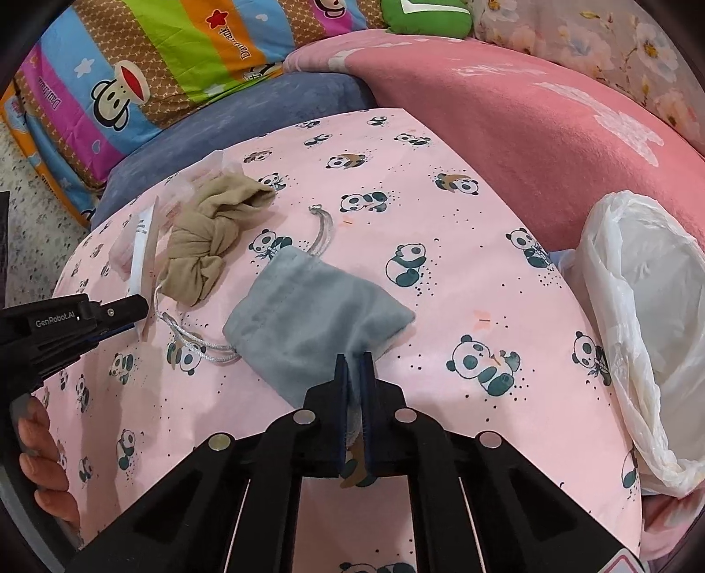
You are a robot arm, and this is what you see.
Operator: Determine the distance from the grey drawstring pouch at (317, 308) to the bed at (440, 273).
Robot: 7.1 cm
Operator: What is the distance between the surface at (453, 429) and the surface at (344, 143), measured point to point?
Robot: 26.8 cm
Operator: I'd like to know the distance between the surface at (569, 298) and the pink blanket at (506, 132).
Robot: 27.8 cm
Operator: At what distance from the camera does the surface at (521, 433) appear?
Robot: 9.6 cm
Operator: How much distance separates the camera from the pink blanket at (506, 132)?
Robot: 27.6 cm
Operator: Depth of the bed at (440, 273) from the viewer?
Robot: 14.9 cm
